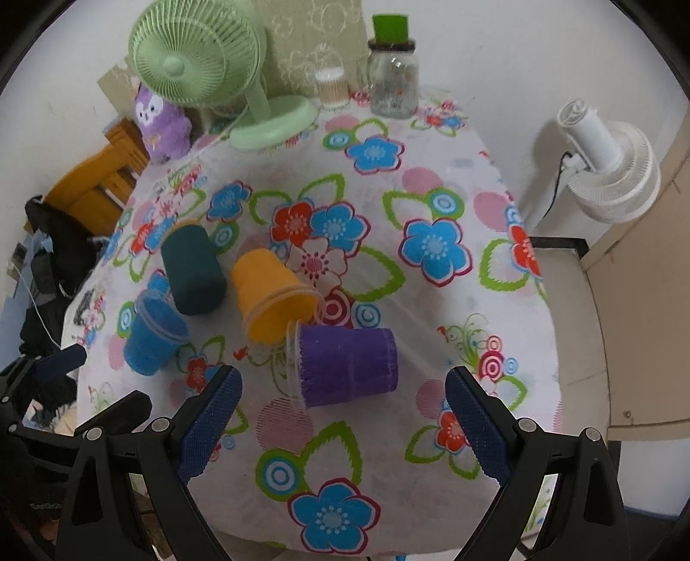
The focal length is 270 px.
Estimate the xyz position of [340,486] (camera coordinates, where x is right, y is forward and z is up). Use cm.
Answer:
(-0.2, 19.7, -17.5)

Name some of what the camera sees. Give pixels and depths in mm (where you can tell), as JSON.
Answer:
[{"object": "white floor fan", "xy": [604, 159]}, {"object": "dark teal cup", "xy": [192, 269], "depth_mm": 251}, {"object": "orange cup", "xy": [271, 297], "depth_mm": 197}, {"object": "blue cup", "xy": [153, 339], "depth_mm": 220}, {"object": "purple cup", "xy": [345, 365], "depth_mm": 181}]

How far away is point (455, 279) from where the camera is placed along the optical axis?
0.255 metres

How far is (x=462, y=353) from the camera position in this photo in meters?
0.228

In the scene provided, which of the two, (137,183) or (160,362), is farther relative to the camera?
(137,183)

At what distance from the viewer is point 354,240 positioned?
28.9 cm

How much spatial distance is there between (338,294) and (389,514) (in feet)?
0.740

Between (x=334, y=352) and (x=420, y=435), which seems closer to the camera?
(x=334, y=352)

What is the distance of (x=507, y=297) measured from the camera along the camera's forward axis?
0.785 feet

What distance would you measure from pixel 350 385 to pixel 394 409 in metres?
0.066

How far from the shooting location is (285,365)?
24.9cm

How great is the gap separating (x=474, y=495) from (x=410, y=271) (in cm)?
23.7

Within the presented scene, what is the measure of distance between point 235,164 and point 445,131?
352 millimetres

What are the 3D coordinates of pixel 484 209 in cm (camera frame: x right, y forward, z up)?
(17.5, 28.2, 10.6)

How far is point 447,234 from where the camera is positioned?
0.904 feet

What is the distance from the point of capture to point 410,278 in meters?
0.263

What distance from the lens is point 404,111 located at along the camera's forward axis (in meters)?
0.350

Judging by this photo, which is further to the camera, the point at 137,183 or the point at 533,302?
the point at 137,183
